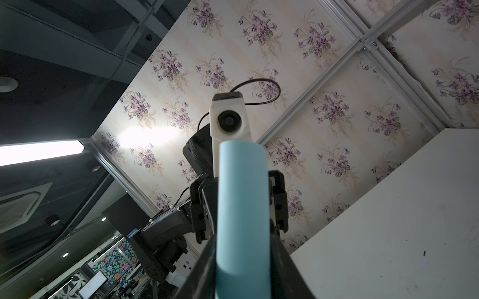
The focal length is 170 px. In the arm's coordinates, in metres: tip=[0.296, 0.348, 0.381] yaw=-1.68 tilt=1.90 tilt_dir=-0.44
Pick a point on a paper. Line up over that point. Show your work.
Paper: at (242, 207)
Going straight down, the gripper lands: below the picture
Gap right in the picture ≈ 0.017 m
Gap up in the picture ≈ -0.015 m (measured parallel to the ground, though from here the point appears above the landing spot)
Picture right, in the arm's axes = (cos(yaw), sin(yaw)) = (cos(-1.68), sin(-1.68)) = (-0.109, -0.994)
Picture up, in the arm's axes = (-sin(yaw), cos(yaw)) = (0.994, -0.109)
Move = gap right × picture right + gap up × picture up = 0.017 × (-0.109, -0.994) + (-0.015) × (0.994, -0.109) = (-0.017, -0.015) m
Target = tip + move = (0.296, 0.348) + (-0.017, -0.015) = (0.279, 0.333) m
Length of the move = √((-0.017)² + (-0.015)²) = 0.023 m
Lined up to begin with (within 0.02 m)? 0.023 ≥ 0.02, so no
